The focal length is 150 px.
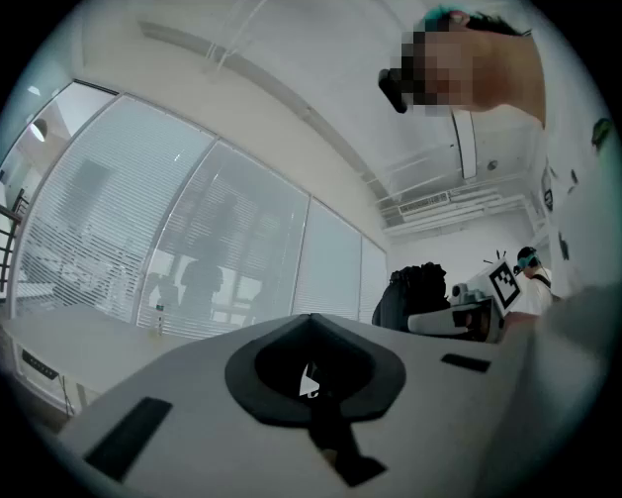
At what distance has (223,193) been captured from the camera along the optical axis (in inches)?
41.28

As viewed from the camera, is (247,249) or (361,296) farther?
(361,296)

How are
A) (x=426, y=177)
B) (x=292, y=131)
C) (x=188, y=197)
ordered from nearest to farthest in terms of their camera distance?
1. (x=188, y=197)
2. (x=292, y=131)
3. (x=426, y=177)

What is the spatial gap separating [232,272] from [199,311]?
1.159ft

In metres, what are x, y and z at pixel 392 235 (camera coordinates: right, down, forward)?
(1.890, -0.322, 3.219)

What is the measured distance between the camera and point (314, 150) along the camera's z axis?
6.371 ft

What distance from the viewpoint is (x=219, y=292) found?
92.0cm

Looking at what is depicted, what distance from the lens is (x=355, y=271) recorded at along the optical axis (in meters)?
2.076

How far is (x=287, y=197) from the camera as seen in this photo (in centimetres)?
147.7

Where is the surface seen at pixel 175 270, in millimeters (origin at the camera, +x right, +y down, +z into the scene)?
(-855, 139, 748)

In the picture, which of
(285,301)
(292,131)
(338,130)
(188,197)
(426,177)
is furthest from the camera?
(426,177)

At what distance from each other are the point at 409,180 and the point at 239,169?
2925 millimetres

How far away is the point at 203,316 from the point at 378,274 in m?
2.659

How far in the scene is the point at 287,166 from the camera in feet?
5.031

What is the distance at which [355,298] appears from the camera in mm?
1960

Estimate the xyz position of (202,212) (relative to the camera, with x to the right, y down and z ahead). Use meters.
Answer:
(-0.783, -0.263, 0.920)

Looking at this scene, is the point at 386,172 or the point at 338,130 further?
the point at 386,172

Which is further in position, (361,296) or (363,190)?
(363,190)

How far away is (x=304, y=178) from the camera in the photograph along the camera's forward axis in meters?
1.683

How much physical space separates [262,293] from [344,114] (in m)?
2.502

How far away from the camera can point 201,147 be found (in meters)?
0.934

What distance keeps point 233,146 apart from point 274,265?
46.45 inches

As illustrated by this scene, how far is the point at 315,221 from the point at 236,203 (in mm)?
878
